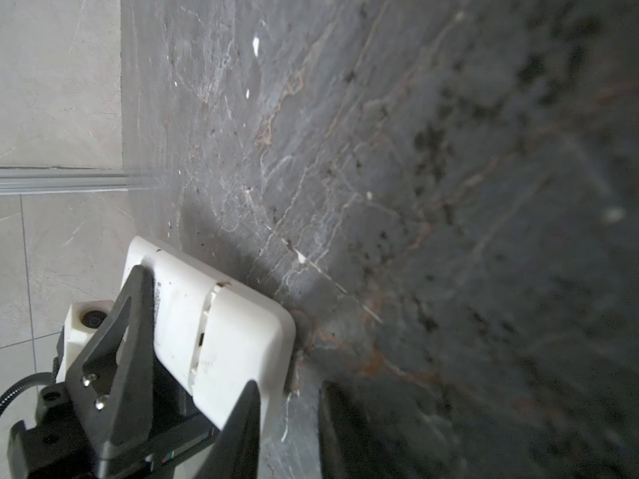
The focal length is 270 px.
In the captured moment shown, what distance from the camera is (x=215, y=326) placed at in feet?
0.36

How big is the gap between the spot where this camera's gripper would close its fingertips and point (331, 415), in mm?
19

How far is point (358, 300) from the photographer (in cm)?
8.0

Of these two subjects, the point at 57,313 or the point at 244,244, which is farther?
the point at 57,313

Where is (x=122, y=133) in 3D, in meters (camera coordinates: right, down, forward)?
(-0.341, -0.172, 0.429)

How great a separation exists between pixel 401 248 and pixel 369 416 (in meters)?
0.05

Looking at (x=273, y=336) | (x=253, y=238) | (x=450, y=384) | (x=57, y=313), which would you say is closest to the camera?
(x=450, y=384)

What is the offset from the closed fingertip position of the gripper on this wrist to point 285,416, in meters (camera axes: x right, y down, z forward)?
(-0.005, 0.026, 0.030)

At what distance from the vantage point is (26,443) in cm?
11.3

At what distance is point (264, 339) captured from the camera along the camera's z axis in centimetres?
9.7

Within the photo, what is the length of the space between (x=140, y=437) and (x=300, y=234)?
0.407 feet

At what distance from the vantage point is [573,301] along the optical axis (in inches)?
1.84

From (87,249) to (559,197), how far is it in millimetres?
670

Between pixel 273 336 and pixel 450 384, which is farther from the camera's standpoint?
pixel 273 336

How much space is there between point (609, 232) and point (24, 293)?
67.1cm

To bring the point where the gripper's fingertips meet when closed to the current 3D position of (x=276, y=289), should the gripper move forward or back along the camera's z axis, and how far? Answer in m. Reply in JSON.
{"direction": "forward", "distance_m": 0.021}

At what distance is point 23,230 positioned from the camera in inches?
17.35

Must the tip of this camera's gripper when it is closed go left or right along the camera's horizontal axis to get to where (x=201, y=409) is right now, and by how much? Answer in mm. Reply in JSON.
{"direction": "left", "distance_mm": 42}

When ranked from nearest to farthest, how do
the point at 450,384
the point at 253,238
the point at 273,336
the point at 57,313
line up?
the point at 450,384, the point at 273,336, the point at 253,238, the point at 57,313

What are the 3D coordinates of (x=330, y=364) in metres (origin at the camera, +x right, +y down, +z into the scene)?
(0.003, 0.041, 0.094)

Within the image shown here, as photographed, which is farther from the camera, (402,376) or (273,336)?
(273,336)

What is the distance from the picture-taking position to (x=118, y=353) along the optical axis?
152 millimetres

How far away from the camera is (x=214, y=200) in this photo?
0.15 metres

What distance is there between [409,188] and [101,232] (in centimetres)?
65.6

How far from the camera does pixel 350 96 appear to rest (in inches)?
2.86

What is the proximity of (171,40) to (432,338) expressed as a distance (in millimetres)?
223

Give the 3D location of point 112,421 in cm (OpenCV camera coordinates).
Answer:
(-9.6, 7.9, 11.3)
